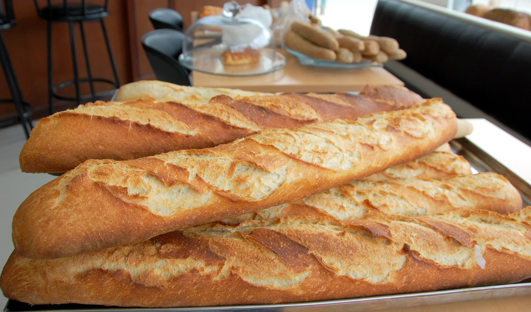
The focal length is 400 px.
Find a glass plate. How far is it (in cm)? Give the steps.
Location: (218, 67)
Opposite edges: (179, 61), (285, 65)
Size in pixels = √((285 - 179)² + (65 - 61)²) = 106 px
Real size ≈ 27.6 cm
Depth = focal length × real size / size in pixels = 400 × 27.6 / 106 = 104.2 cm
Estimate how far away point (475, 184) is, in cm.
58.8
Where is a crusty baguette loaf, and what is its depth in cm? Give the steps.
Location: (220, 181)
Opposite edges: (12, 229), (455, 124)
Size in pixels = √((455 - 12)² + (229 - 124)²) = 455 px
Real size ≈ 54.5 cm
Depth = focal length × real size / size in pixels = 400 × 54.5 / 455 = 47.9 cm
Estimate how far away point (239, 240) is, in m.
0.485
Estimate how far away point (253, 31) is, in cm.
104.6
